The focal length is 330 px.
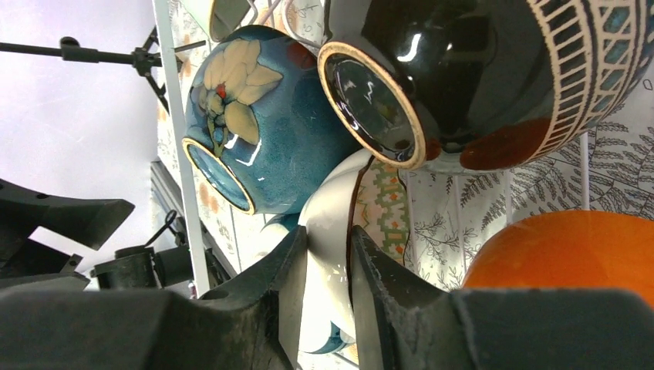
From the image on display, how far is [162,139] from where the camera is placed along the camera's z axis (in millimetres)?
681

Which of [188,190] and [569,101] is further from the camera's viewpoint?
[188,190]

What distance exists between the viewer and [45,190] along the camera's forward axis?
0.665 metres

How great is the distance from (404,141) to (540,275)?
7.0 centimetres

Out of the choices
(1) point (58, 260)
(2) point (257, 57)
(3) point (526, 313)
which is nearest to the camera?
(3) point (526, 313)

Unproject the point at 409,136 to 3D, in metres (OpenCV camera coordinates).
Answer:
(0.026, -0.017, 0.107)

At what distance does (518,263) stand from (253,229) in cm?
34.8

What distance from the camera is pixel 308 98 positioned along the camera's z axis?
16.7 cm

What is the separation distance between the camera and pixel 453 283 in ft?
0.728

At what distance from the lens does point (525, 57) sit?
0.083m

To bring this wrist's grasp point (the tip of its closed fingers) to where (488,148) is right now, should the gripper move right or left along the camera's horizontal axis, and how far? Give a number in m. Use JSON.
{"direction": "right", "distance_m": 0.051}

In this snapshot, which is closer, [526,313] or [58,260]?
[526,313]

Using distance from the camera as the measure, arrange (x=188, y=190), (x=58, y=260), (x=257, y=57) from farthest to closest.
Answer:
(x=58, y=260) → (x=188, y=190) → (x=257, y=57)

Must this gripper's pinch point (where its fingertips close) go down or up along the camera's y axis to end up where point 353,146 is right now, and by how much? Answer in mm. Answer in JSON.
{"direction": "up", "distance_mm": 42}

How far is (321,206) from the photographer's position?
0.142 meters

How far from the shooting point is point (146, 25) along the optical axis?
24.80 inches

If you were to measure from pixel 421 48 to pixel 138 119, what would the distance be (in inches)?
30.03

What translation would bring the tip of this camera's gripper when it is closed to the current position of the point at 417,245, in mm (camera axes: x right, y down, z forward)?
(64, 22, 90)

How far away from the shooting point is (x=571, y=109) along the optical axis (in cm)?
9.0

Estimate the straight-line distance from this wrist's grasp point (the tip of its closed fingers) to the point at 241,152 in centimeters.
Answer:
6.1

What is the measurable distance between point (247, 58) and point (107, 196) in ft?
2.465

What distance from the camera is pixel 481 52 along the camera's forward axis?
0.280ft

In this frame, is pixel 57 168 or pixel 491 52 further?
pixel 57 168

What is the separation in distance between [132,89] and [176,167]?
0.644 feet

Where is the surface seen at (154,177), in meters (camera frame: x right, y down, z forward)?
(-0.409, -0.026, 0.772)

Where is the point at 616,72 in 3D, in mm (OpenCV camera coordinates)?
(74, -30, 85)
